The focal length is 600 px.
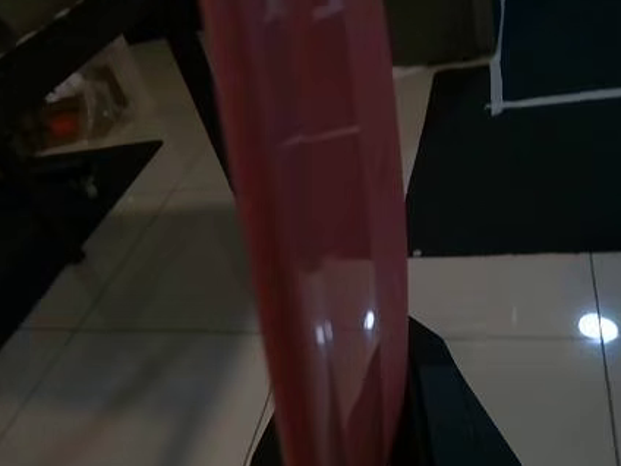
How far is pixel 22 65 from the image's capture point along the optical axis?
2.308ft

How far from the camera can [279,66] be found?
0.06m

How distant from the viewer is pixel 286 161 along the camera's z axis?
65 mm

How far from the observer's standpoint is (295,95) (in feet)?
0.22

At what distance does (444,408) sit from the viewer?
0.244 feet

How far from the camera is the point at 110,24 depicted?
862 millimetres

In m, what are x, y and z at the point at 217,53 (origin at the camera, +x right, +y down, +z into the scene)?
(-0.010, -0.018, 0.062)

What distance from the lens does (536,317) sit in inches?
40.01

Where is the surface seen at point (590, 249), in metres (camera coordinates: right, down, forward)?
(0.510, 0.032, 1.099)

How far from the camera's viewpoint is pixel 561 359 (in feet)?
3.09

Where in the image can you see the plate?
[314,189]
